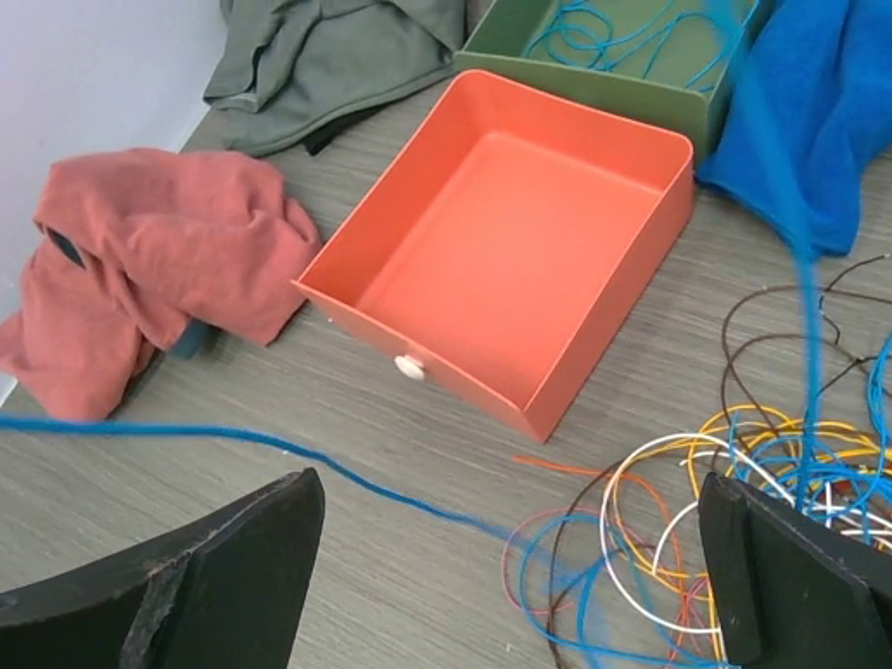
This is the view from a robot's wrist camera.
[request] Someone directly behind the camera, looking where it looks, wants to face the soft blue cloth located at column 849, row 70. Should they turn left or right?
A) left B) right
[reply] B
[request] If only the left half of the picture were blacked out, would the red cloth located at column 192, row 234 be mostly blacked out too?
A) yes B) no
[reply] A
